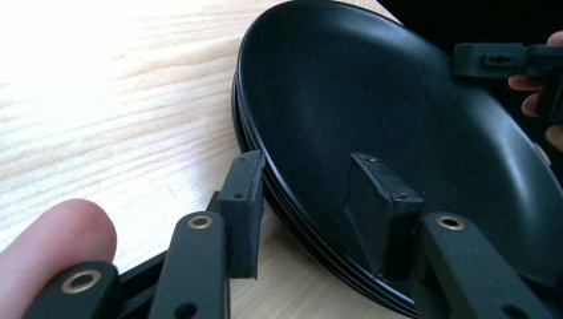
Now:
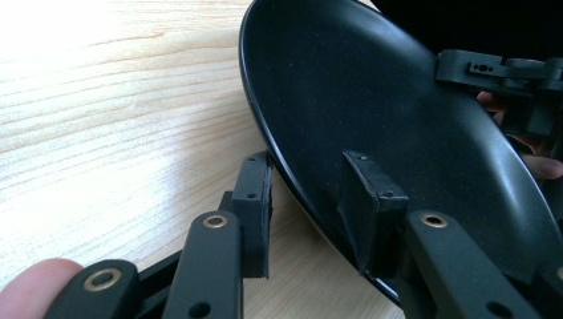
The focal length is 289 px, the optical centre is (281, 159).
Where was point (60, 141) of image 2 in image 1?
out of view
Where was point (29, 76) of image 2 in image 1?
out of view
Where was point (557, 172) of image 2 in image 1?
out of view
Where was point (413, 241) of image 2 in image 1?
on the gripper
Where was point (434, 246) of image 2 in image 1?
on the gripper
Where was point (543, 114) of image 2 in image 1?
out of view
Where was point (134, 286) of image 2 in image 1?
on the gripper
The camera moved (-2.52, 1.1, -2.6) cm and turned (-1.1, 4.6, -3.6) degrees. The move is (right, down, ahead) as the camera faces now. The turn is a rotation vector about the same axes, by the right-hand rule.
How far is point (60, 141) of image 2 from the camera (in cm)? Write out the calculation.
Match in image 1: out of view, so can't triangulate
Estimated depth ~ 12.7 cm
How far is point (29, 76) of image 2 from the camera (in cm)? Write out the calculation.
Match in image 1: out of view, so can't triangulate
Estimated depth ~ 13.4 cm
